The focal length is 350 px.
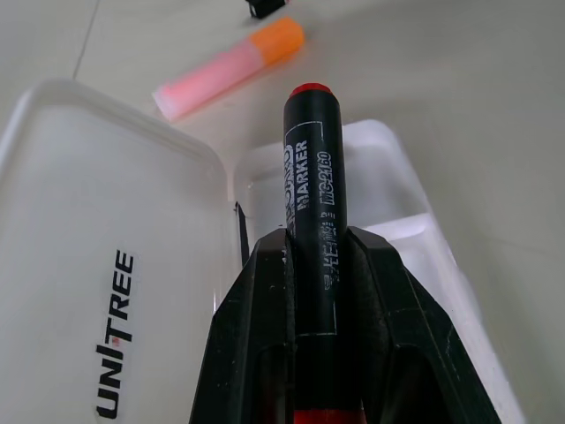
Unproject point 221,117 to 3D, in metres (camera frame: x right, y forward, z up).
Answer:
(-0.039, 0.228, 0.062)

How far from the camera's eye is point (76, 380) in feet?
0.306

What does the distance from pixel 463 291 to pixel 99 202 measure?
0.141 meters

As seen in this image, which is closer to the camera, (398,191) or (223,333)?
(223,333)

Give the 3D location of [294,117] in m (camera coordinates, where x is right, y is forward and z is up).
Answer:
(0.004, 0.106, 0.029)

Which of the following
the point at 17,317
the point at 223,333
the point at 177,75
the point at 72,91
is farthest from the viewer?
the point at 177,75

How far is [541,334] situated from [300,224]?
0.344 feet

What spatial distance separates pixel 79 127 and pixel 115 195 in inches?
1.20

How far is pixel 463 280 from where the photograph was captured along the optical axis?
140 mm

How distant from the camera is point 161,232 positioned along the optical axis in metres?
0.135

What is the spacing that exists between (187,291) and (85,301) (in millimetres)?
36

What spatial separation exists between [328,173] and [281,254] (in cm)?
3.0

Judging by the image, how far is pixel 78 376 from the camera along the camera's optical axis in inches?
3.71

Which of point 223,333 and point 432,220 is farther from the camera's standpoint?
point 432,220

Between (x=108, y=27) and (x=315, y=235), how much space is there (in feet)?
1.163

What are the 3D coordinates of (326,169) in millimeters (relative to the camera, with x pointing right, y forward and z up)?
(12, 97, 12)

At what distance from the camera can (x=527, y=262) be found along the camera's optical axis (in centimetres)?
14.1

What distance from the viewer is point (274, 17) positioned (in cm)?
27.9

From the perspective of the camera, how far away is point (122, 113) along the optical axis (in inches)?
5.92

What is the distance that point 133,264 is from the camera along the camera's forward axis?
4.75 inches

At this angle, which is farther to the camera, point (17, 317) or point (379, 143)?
point (379, 143)

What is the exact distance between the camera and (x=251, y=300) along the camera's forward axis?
65mm

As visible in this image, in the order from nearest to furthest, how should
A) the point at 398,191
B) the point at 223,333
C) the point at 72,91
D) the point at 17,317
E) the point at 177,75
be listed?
the point at 223,333
the point at 17,317
the point at 72,91
the point at 398,191
the point at 177,75
